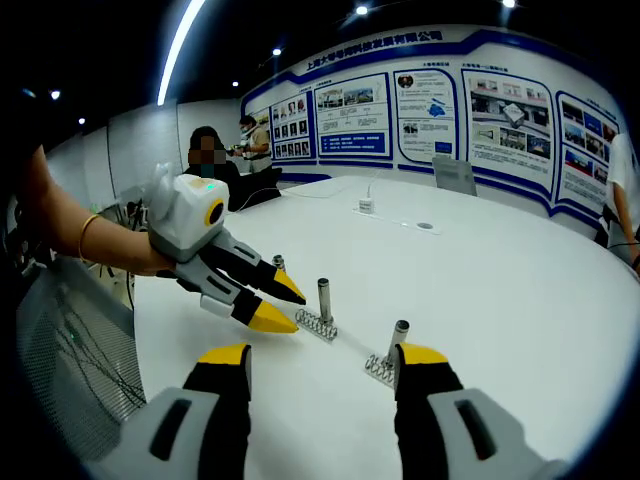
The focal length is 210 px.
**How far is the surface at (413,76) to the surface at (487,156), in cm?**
110.6 cm.

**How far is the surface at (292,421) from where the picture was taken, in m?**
0.125 m.

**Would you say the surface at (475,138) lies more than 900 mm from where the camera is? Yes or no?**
Yes.

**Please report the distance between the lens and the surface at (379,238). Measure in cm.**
42.3 cm.

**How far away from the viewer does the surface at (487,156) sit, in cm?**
137.9 cm.

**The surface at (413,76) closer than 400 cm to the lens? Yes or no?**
Yes.

